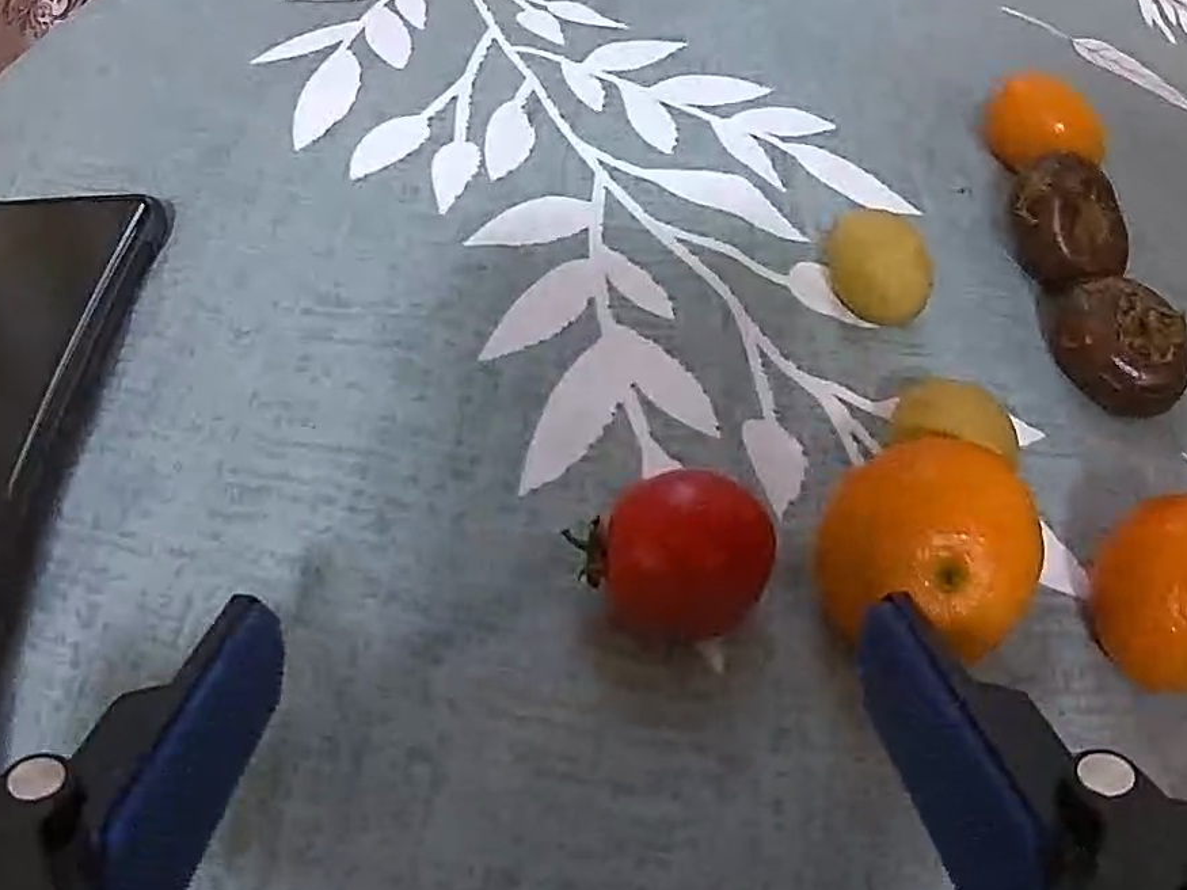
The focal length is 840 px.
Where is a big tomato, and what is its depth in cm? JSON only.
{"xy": [685, 552], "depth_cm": 12.4}
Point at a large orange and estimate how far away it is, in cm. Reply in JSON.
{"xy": [925, 547], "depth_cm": 11.9}
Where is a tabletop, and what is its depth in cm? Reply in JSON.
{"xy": [366, 851], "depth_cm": 10.7}
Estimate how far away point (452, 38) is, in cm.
26.1
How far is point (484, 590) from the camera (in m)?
0.139
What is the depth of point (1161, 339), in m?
0.168
